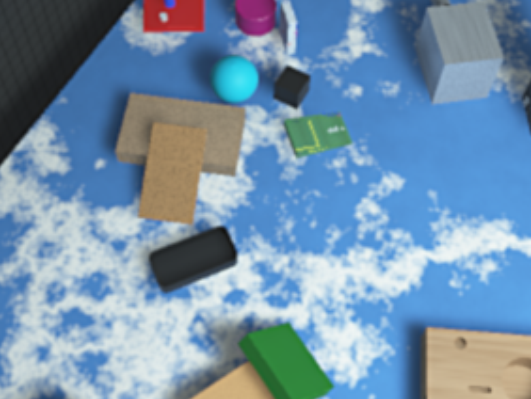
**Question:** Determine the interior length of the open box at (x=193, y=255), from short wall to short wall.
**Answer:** ~0.09 m

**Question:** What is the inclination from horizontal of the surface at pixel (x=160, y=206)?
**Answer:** ~20 degrees

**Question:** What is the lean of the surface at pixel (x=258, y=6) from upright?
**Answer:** ~89 degrees

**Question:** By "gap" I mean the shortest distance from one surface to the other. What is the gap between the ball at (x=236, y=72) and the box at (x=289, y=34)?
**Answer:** ~0.06 m

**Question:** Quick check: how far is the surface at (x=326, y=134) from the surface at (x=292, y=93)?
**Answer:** ~0.06 m

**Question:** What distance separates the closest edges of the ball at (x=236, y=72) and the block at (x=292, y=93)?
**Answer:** ~0.02 m

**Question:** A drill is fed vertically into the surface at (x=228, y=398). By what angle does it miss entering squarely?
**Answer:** ~0 degrees

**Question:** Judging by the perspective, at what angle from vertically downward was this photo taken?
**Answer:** ~27 degrees

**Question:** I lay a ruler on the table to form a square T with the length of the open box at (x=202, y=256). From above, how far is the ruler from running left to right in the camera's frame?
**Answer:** ~64 degrees

